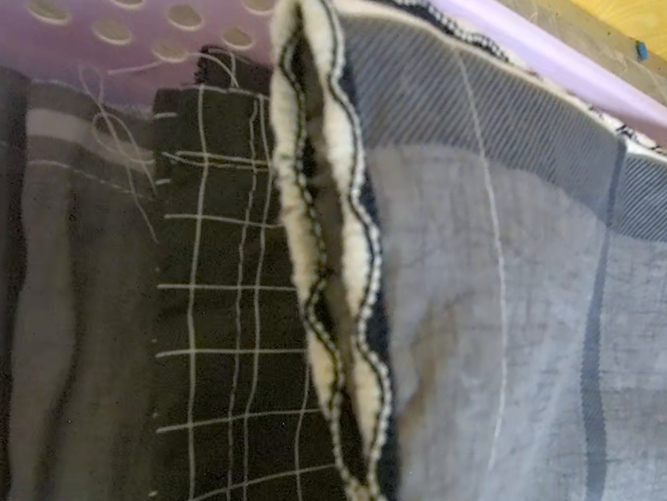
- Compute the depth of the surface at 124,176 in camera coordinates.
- 150 mm.
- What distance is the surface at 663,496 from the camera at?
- 136 mm.
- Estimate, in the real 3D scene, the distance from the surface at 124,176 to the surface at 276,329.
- 53 mm.
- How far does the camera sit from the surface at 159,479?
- 123 mm.
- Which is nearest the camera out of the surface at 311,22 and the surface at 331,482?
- The surface at 311,22.
